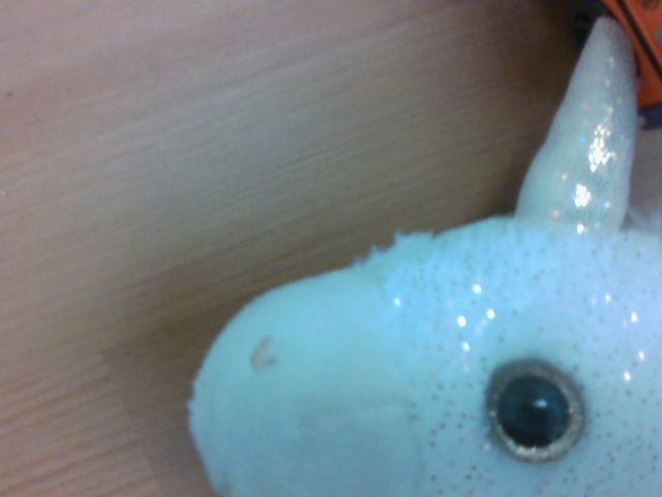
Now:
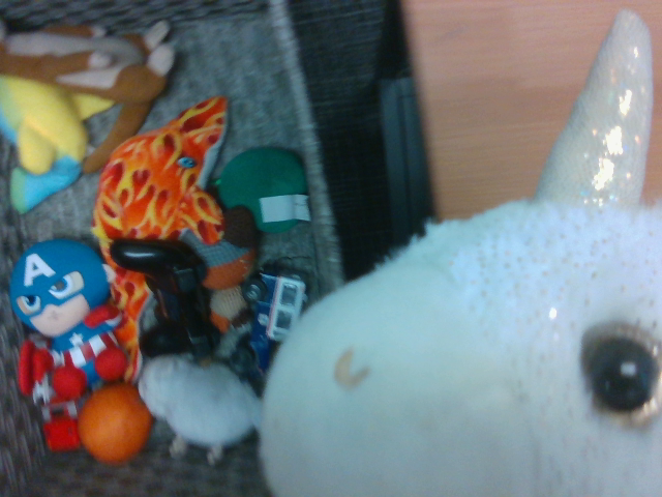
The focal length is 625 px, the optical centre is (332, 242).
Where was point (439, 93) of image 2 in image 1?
out of view
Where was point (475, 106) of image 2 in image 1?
out of view
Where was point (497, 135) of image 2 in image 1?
out of view
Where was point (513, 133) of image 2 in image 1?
out of view
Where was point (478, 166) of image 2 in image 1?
out of view
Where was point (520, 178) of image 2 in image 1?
out of view
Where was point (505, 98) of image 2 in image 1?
out of view
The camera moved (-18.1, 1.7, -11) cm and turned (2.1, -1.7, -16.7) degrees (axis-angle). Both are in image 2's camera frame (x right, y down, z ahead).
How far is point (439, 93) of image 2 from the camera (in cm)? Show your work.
In image 1: out of view, so can't triangulate
Estimated depth ~ 27.3 cm
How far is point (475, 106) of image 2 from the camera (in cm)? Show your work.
In image 1: out of view, so can't triangulate
Estimated depth ~ 27.2 cm
